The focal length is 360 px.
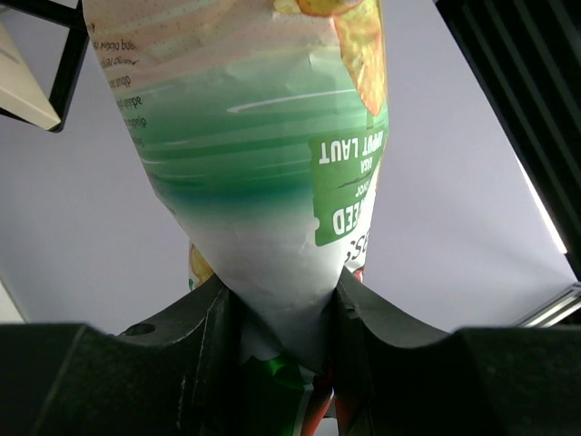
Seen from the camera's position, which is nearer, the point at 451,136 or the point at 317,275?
the point at 317,275

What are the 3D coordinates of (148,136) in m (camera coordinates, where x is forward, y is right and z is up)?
(0.092, -0.037, 0.022)

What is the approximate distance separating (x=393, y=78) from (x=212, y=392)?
712 millimetres

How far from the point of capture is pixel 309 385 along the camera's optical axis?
4.32 inches

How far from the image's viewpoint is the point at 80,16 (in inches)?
18.74

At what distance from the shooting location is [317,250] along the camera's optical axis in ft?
0.328

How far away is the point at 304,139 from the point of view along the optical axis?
8.7 centimetres

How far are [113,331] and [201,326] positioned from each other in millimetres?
683

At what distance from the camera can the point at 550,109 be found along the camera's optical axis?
5.869 feet

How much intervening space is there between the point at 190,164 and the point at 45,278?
2.320ft

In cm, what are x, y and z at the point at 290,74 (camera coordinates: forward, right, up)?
(8.2, 0.0, 3.4)

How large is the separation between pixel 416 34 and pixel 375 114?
2.323 feet

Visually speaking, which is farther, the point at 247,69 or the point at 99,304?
the point at 99,304

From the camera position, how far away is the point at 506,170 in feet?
2.318

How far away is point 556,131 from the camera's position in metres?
1.832

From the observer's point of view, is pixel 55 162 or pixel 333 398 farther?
pixel 55 162

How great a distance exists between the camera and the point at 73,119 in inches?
25.78
